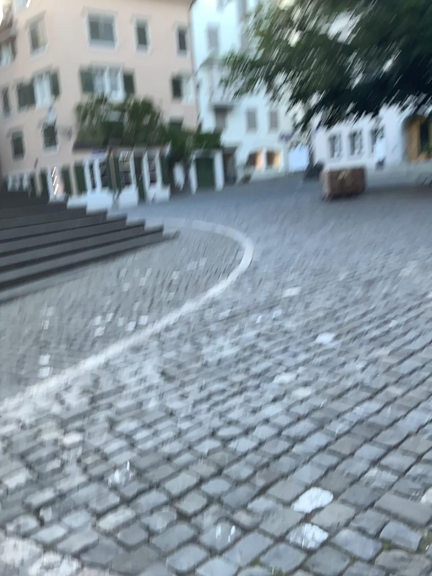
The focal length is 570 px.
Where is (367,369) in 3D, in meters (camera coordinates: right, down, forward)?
(0.94, 0.51, 3.57)

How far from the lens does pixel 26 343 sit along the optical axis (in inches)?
178

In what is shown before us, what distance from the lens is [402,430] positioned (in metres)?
2.78

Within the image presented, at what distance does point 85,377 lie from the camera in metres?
3.84

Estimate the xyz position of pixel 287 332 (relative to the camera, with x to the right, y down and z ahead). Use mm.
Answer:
(551, 343, 4397)

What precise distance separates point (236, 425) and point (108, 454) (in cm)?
67

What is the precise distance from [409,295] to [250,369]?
186cm

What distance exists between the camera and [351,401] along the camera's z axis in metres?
3.16

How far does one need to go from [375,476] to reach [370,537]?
42cm

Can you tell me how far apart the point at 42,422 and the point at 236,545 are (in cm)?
161

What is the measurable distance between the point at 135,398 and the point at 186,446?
74 cm

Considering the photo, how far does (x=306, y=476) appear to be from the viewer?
2.50 metres

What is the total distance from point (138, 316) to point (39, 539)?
2.81 meters

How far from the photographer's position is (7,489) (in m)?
2.59

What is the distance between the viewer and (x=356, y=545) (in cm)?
202

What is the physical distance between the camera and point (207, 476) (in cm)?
256

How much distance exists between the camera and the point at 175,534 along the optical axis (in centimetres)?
219

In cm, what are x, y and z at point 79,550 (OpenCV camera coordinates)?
(-50, 96, 210)
